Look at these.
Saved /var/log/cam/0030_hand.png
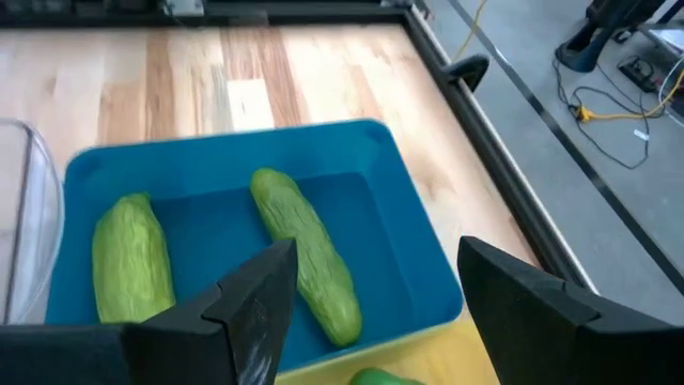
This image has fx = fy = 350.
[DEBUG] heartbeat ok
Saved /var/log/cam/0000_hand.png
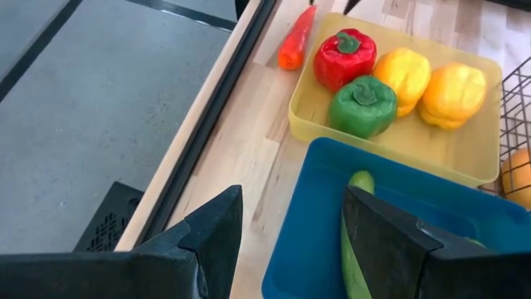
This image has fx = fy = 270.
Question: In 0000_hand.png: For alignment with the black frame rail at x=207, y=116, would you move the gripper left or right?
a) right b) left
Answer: b) left

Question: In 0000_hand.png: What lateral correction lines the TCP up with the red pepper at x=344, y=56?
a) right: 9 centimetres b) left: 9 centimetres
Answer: a) right: 9 centimetres

